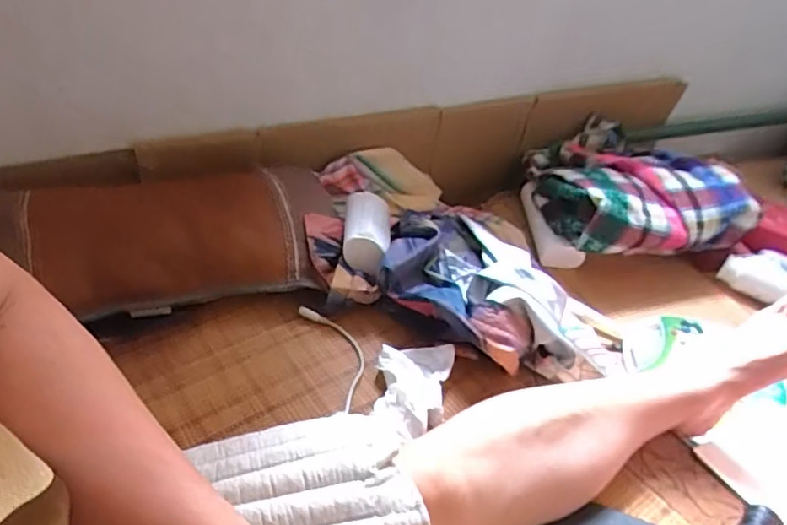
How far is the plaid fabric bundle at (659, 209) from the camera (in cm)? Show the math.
Endpoints: (538, 202), (761, 206)
Real size ≈ 34.6 cm
Size in the image = √((761 − 538)² + (206 − 202)²) = 223 px
Focal length ≈ 570 px
Depth = focal length × real size ÷ size in the image = 570 × 34.6 ÷ 223 = 88.4 cm
